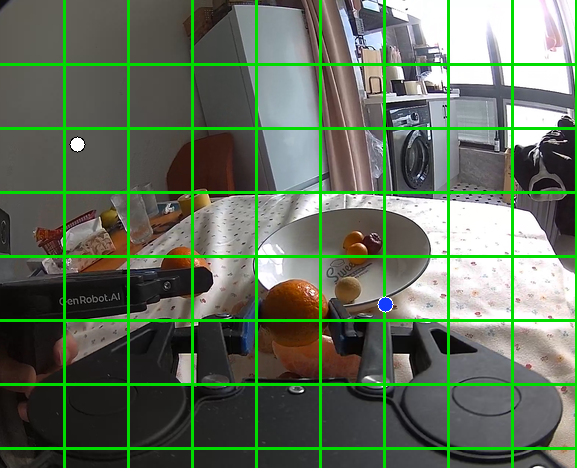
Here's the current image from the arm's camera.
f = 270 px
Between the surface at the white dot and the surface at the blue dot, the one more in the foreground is the surface at the blue dot.
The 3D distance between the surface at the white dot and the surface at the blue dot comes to 1445 mm.
